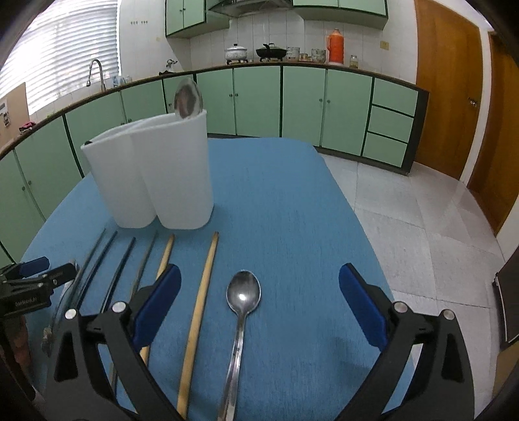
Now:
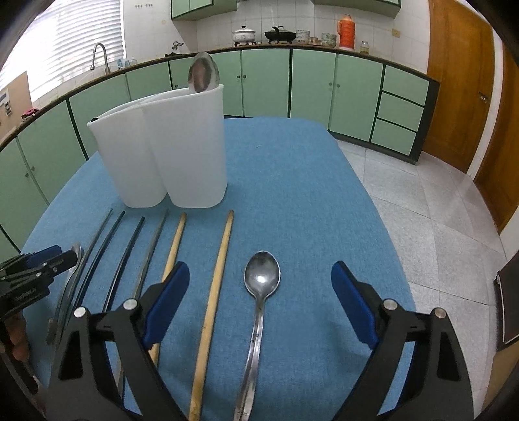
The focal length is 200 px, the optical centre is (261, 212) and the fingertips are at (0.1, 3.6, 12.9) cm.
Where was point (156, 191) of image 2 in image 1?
[146, 212]
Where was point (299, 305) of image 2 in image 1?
[280, 321]
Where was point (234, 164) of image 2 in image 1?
[221, 187]
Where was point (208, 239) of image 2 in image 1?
[194, 259]
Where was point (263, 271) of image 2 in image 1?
[245, 290]
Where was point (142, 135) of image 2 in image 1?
[131, 160]
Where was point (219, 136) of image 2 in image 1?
[204, 161]
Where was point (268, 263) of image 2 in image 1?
[249, 281]
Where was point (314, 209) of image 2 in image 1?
[297, 229]
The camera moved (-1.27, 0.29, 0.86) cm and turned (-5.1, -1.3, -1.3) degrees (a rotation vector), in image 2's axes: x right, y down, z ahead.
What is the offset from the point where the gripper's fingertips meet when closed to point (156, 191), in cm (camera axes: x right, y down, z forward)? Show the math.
Same point in image 1: (146, 212)
Lens distortion: too large to triangulate
Estimated depth ≈ 21.2 cm
Right of the camera ≈ -12.3 cm
Down from the camera ≈ -2.5 cm
Offset = (right, down, depth) - fingertips = (-12.3, -2.5, 21.2) - (0.1, 3.6, 12.9) = (-12.4, -6.1, 8.3) cm
Between the fingers? no
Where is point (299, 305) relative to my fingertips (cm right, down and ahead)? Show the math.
Same point in image 1: (280, 321)
Lens distortion: too large to triangulate
Estimated depth ≈ 13.8 cm
Right of the camera ≈ 2.9 cm
Down from the camera ≈ 7.1 cm
Offset = (right, down, depth) - fingertips = (2.9, 7.1, 13.8) - (0.1, 3.6, 12.9) = (2.8, 3.5, 0.9) cm
Between the fingers? no
